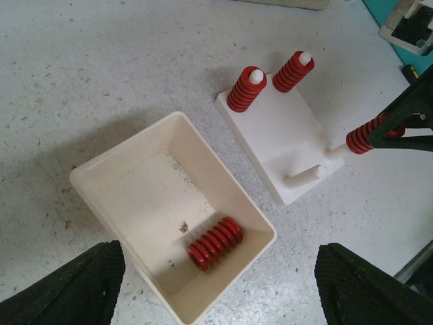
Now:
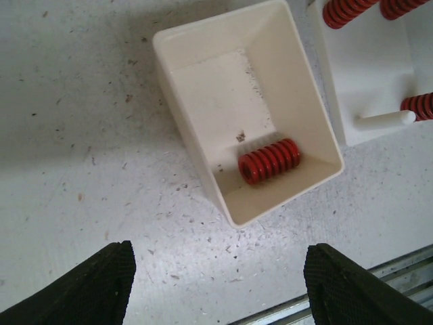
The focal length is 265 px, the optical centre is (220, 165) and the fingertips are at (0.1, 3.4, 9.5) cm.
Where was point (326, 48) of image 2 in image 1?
[239, 129]
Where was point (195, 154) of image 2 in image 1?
[136, 263]
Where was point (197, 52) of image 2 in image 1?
[122, 167]
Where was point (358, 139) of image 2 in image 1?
[294, 196]
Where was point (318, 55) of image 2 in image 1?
[236, 134]
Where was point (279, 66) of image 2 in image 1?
[197, 159]
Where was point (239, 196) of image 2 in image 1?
[194, 286]
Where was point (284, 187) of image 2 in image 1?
[234, 264]
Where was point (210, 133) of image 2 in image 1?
[153, 234]
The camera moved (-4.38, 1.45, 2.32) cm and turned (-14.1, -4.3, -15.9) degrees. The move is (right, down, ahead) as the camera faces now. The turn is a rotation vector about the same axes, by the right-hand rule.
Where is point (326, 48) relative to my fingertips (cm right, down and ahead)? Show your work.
Same point in image 1: (239, 129)
Lens distortion: small
Without the rotation = (239, 129) rotated by (14.1, 4.3, 15.9) degrees = (280, 69)
Parallax in x = 280 − 326 = -46 px
Pixels from centre = 280 − 220 = 60 px
Depth = (focal length × move right − pixels from centre × move ahead) / parallax = (265 × (-4.38) − 60 × 2.32) / (-46) = (-1160.7 − 139.2) / (-46) = -1299.9 / (-46) = 28.3 cm
Right of the camera ≈ 11.4 cm
Down from the camera ≈ -12.7 cm
Offset = (right, down, depth) − fingertips = (11.4, -12.7, 28.3) − (0.1, 3.4, 9.5) = (11.3, -16.1, 18.8) cm
If I closed now, would that point be between the fingertips? no
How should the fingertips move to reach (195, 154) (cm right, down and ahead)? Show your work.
Same point in image 1: (136, 263)
Lens distortion: small
Without the rotation = (136, 263) rotated by (14.1, 4.3, 15.9) degrees = (147, 171)
Parallax in x = 147 − 195 = -48 px
Pixels from centre = 147 − 220 = -73 px
Depth = (focal length × move right − pixels from centre × move ahead) / parallax = (265 × (-4.38) − (-73) × 2.32) / (-48) = (-1160.7 − (-169.36)) / (-48) = -991.34 / (-48) = 20.7 cm
Right of the camera = (x − centre x) × depth / focal length = (195 − 220) × 20.7 / 265 = -2.0 cm
Down from the camera = (y − centre y) × depth / focal length = (154 − 165) × 20.7 / 265 = -0.9 cm
Offset = (right, down, depth) − fingertips = (-2.0, -0.9, 20.7) − (0.1, 3.4, 9.5) = (-2.1, -4.3, 11.2) cm
If I closed now, would that point be between the fingertips? no
